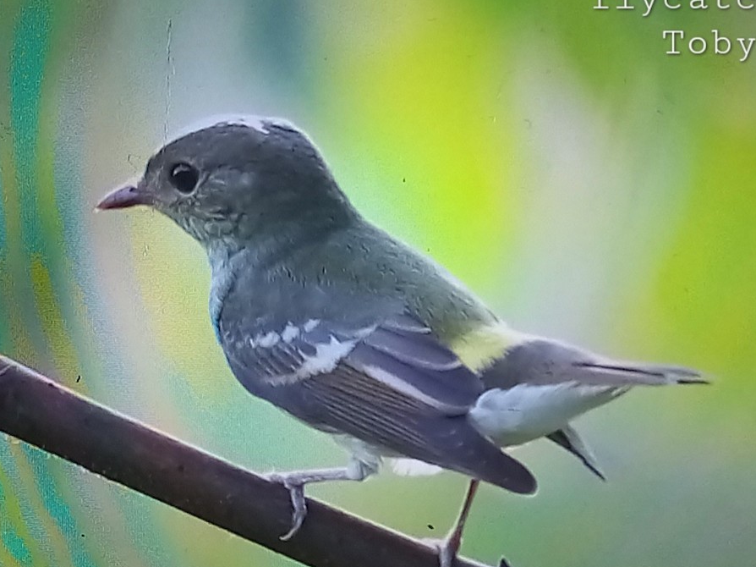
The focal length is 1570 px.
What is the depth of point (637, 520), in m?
0.32
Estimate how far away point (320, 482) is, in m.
0.32
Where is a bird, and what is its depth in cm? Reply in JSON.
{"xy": [365, 323], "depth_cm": 30.6}
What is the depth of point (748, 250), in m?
0.32
